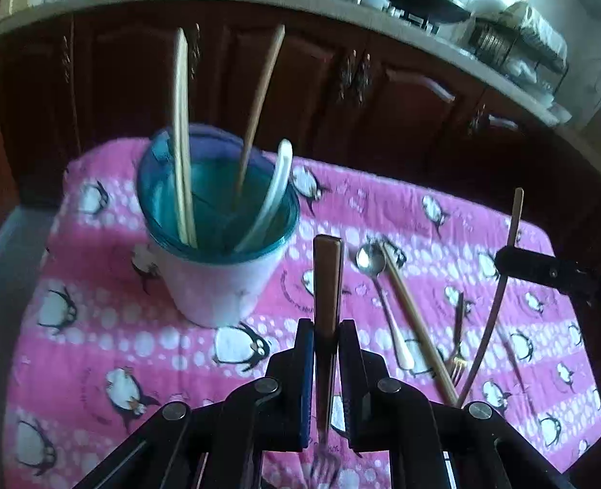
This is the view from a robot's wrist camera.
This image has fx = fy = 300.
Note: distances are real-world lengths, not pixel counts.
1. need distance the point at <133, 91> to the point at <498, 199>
132.8 cm
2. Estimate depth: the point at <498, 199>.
101.1 cm
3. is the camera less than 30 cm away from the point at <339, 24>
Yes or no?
no
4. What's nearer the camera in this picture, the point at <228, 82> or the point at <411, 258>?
the point at <411, 258>
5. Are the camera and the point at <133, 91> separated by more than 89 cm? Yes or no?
no
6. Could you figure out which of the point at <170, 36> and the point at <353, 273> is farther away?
the point at <170, 36>
